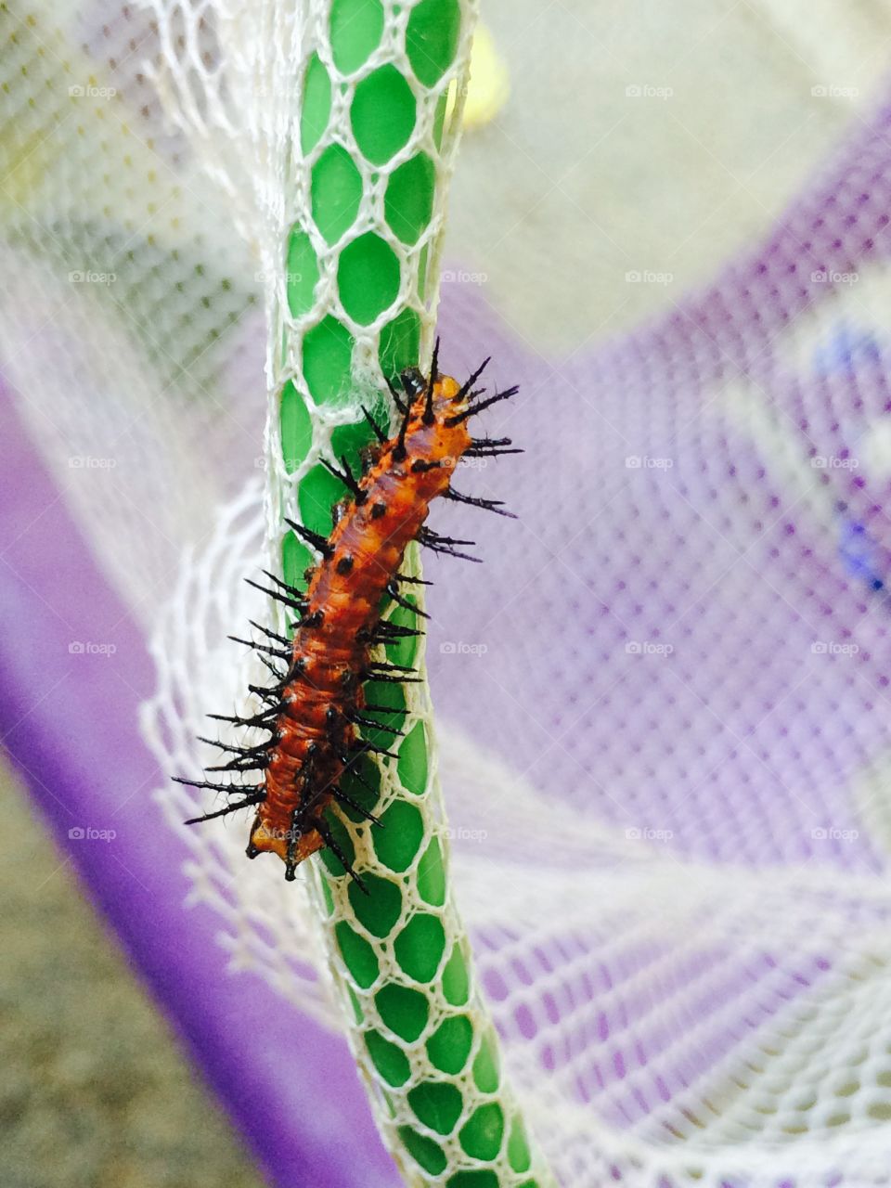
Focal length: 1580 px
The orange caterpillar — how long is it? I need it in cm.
3.5 cm.
